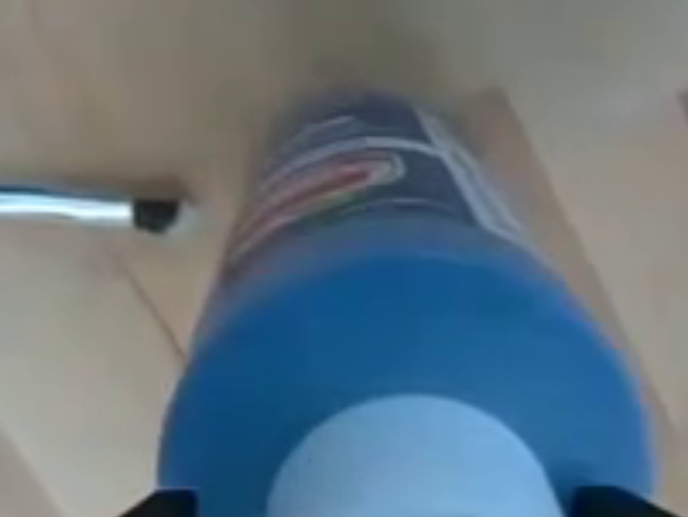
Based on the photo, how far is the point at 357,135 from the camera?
0.580 feet

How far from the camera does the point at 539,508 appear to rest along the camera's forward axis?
8.9 centimetres

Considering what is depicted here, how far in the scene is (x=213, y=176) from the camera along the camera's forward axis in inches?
9.35

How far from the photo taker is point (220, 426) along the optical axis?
0.10 metres

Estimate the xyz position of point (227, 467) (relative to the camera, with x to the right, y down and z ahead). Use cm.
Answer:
(-1.1, 2.0, 10.4)

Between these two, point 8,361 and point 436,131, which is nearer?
point 436,131

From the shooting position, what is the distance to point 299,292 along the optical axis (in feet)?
0.34

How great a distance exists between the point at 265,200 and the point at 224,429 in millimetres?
65

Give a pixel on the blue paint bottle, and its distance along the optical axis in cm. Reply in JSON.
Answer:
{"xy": [395, 433], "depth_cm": 9.5}

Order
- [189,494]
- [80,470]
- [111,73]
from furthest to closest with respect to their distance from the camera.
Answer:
[80,470] > [111,73] > [189,494]

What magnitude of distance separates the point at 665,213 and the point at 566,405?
14.6 centimetres

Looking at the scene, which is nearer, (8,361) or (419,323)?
(419,323)

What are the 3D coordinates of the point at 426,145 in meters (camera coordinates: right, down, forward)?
(0.012, -0.017, 0.170)

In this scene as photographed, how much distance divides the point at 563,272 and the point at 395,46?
0.06 m

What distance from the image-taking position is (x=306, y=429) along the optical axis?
0.336 feet

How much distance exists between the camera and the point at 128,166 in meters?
0.24

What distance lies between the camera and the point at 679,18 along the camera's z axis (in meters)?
0.23
